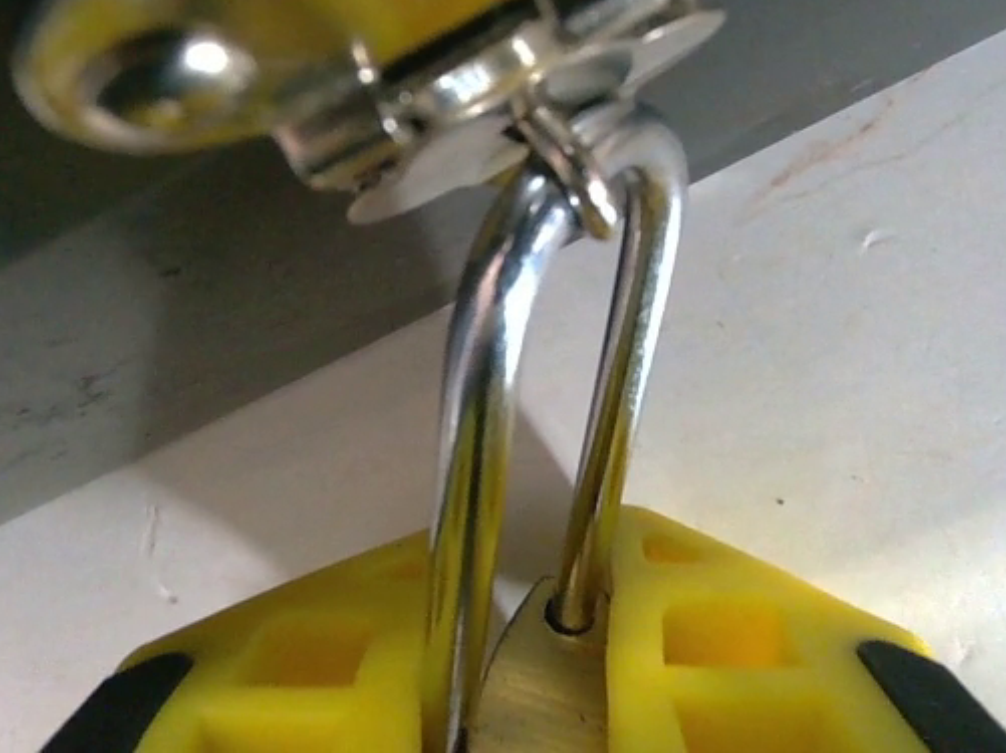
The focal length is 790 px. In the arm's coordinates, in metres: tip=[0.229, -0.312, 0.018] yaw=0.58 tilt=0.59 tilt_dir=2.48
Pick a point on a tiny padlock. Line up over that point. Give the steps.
Tiny padlock: at (543, 701)
Going straight down, the gripper lands at: (529, 552)
Offset right in the image ≈ 0.007 m
Offset up in the image ≈ -0.008 m
Image right, in the arm's axes = (cos(yaw), sin(yaw)) = (cos(0.58), sin(0.58)) = (0.836, 0.548)
Image up, in the arm's axes = (-sin(yaw), cos(yaw)) = (-0.548, 0.836)
Move = offset right * image right + offset up * image up = 0.007 * (0.836, 0.548) + (-0.008) * (-0.548, 0.836) = (0.010, -0.003) m
New position = tip + move = (0.229, -0.312) + (0.010, -0.003) = (0.239, -0.315) m
Length of the move = sqrt(0.010^2 + (-0.003)^2) = 0.010 m
Already lined up (within 0.02 m)? 0.010 < 0.02, so yes
